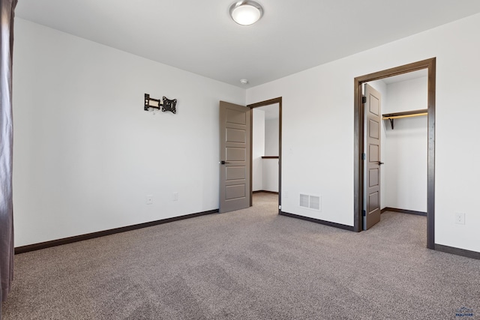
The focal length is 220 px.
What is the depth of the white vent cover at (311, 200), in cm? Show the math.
Endpoints: (299, 200), (320, 203)
Real span ≈ 34.8 cm
Span in the image = sqrt((320 - 299)^2 + (203 - 200)^2) = 21 px
Depth = focal length * real span / span in the image = 220 * 34.8 / 21 = 364.6 cm
